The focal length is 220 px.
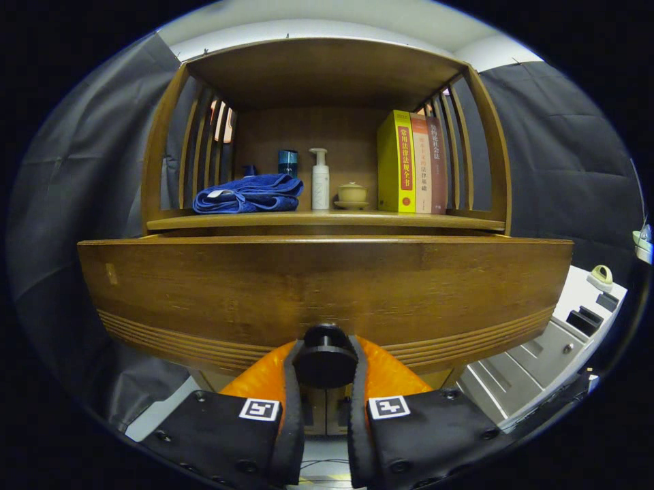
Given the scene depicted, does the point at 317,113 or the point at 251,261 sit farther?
the point at 317,113

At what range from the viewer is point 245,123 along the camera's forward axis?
1.986 ft

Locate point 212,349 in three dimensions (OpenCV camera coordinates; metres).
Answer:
(-0.097, 0.100, 0.151)

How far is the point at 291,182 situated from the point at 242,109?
0.434 metres

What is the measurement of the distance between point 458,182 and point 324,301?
442 millimetres

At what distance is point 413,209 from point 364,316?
37.9cm

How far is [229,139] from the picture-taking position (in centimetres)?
57.1

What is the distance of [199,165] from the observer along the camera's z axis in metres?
0.418

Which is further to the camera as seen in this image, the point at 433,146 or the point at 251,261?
the point at 433,146

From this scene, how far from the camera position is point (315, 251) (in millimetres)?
144

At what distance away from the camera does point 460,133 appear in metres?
0.356

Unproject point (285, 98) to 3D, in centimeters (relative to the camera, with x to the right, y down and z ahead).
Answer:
(-12.7, -51.7, 53.2)

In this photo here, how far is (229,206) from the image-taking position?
36.9 centimetres

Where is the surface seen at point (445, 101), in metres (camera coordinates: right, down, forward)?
(0.298, -0.423, 0.390)

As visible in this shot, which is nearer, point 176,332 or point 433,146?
point 176,332

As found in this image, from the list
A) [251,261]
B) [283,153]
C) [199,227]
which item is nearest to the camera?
[251,261]

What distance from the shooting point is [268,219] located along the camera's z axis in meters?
0.269

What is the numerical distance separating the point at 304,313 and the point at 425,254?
0.098 metres

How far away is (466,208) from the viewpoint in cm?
37.9

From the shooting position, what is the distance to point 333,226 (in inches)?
11.25

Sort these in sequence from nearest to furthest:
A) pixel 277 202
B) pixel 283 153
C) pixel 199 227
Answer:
pixel 199 227
pixel 277 202
pixel 283 153

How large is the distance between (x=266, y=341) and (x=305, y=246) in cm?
8.9

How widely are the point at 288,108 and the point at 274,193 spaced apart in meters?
0.480
